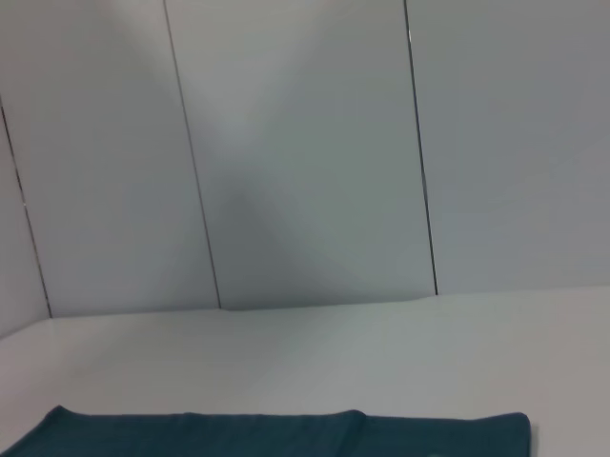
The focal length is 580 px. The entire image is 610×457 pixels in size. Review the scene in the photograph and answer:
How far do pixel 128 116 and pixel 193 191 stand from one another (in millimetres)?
172

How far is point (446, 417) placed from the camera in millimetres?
558

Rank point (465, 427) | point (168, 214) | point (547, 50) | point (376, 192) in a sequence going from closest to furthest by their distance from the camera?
1. point (465, 427)
2. point (547, 50)
3. point (376, 192)
4. point (168, 214)

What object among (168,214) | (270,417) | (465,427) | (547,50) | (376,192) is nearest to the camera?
(465,427)

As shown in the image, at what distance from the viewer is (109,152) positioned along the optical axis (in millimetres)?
1039

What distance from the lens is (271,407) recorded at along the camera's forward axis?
24.93 inches

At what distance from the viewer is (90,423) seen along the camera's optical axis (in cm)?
66.4

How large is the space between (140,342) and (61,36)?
545 millimetres

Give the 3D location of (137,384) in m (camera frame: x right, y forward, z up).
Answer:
(-0.226, 0.763, -0.202)

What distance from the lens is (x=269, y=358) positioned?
779mm

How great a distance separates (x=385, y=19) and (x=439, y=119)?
0.536 ft

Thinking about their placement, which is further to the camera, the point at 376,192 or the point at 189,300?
the point at 189,300

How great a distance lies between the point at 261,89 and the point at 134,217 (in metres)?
0.342

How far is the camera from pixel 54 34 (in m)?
1.013

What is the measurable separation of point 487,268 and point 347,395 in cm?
36.2

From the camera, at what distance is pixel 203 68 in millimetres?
941

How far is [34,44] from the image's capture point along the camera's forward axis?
3.386ft

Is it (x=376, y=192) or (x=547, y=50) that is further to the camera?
(x=376, y=192)

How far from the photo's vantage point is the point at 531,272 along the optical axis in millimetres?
869

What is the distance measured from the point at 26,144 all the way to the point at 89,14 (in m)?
0.281

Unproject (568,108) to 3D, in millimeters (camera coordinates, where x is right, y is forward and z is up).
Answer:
(353, 799, 167)

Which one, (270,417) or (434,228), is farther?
(434,228)

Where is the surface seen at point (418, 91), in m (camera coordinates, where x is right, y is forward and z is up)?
(0.159, 0.849, 0.203)
